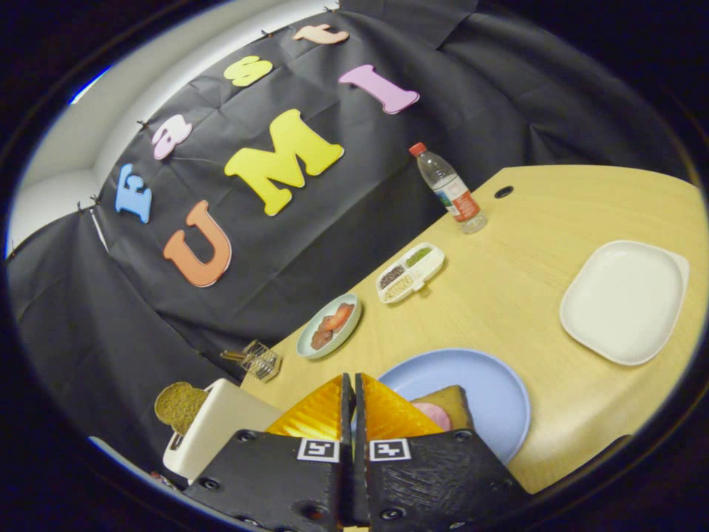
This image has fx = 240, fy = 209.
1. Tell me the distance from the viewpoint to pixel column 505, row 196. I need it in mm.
Around 483 millimeters.
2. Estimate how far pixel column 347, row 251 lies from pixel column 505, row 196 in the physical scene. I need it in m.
About 0.538 meters.
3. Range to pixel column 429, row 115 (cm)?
Depth: 66.1 centimeters.
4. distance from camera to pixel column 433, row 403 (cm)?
I'd say 18.3 centimeters.
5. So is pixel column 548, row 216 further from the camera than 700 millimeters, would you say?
no
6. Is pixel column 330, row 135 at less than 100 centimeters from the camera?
yes
